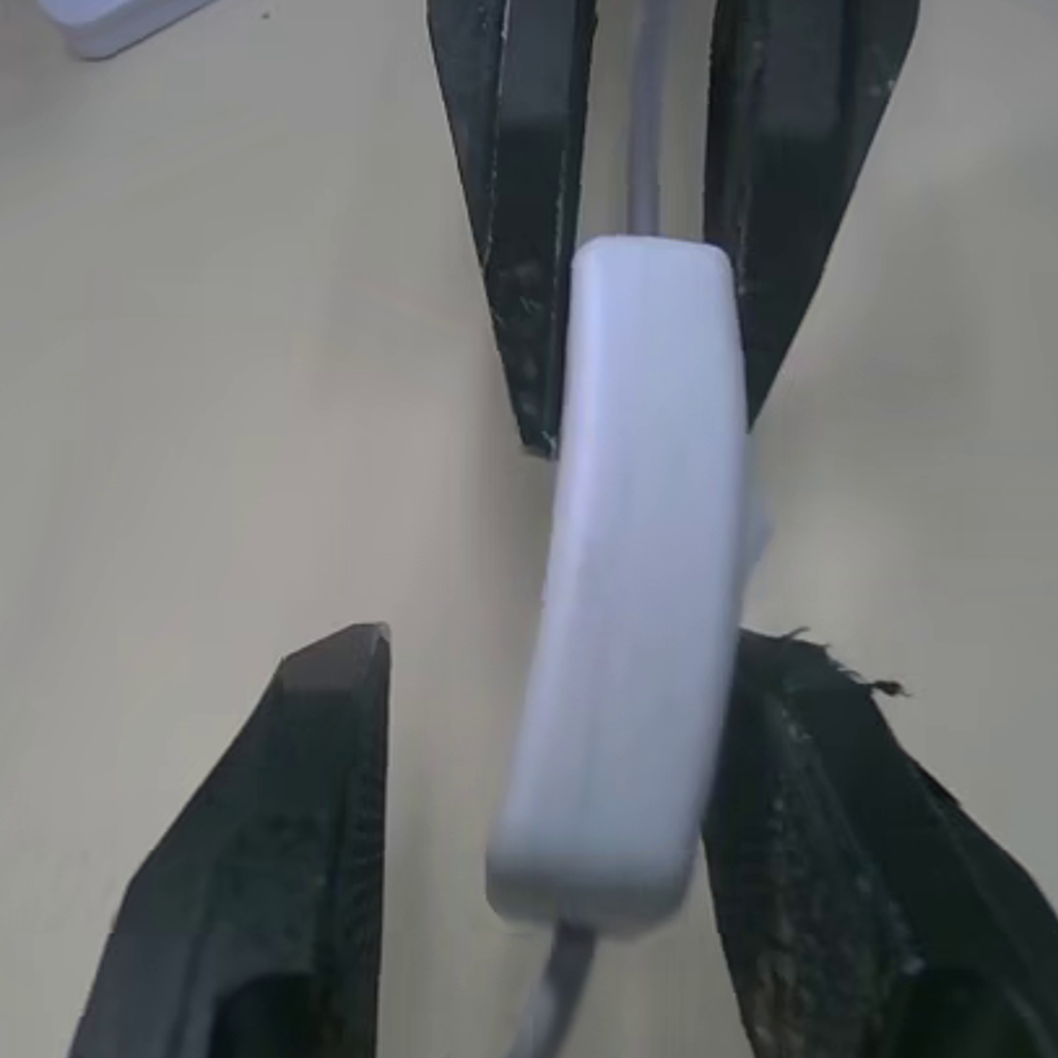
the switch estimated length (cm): 5.3
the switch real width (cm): 1.3
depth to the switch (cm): 7.2
